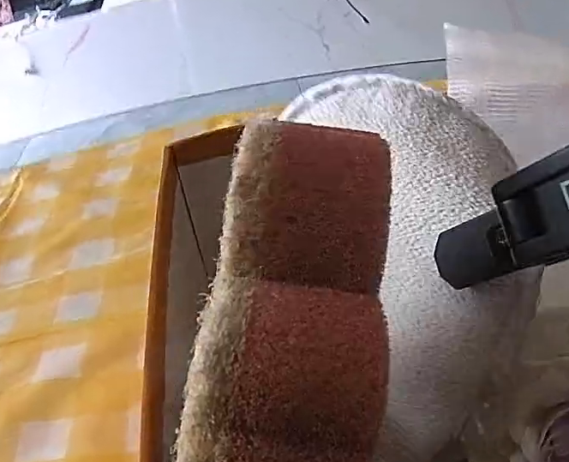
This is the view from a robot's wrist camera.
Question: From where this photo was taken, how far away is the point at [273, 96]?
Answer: 5.3 feet

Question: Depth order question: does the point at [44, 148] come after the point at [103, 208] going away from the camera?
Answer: yes

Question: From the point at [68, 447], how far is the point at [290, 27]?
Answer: 4.8 feet

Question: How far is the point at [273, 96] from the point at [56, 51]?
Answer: 1.9 feet

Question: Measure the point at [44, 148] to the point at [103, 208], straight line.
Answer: 4.1 feet

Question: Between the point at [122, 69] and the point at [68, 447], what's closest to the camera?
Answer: the point at [68, 447]

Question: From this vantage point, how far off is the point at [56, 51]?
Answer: 5.3 feet

